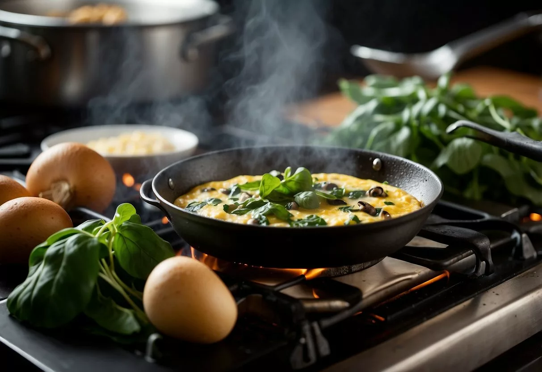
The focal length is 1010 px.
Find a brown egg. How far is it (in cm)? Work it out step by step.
Location: (188, 301)
Edges: (150, 274), (231, 331)
Size in the image = sqrt((231 - 150)^2 + (331 - 274)^2) = 99 px
Real size ≈ 5.8 cm
Depth = focal length * real size / size in the image = 1010 * 5.8 / 99 = 59.2 cm
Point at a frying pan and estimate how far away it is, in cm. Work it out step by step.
Location: (294, 239)
Edges: (142, 198), (430, 209)
Size in the image = sqrt((430 - 142)^2 + (209 - 198)^2) = 288 px
Real size ≈ 18.6 cm
Depth = focal length * real size / size in the image = 1010 * 18.6 / 288 = 65.2 cm
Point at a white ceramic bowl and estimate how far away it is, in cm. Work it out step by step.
Location: (131, 161)
Edges: (45, 138), (193, 152)
Size in the image = sqrt((193 - 45)^2 + (152 - 138)^2) = 149 px
Real size ≈ 13.8 cm
Depth = focal length * real size / size in the image = 1010 * 13.8 / 149 = 93.5 cm
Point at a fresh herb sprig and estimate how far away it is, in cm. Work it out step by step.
Location: (92, 276)
Edges: (12, 314), (165, 241)
Size in the image = sqrt((165 - 12)^2 + (314 - 241)^2) = 170 px
Real size ≈ 10.4 cm
Depth = focal length * real size / size in the image = 1010 * 10.4 / 170 = 61.8 cm
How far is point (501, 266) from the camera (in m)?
0.742
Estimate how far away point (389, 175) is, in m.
0.793
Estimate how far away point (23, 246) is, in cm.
69.9
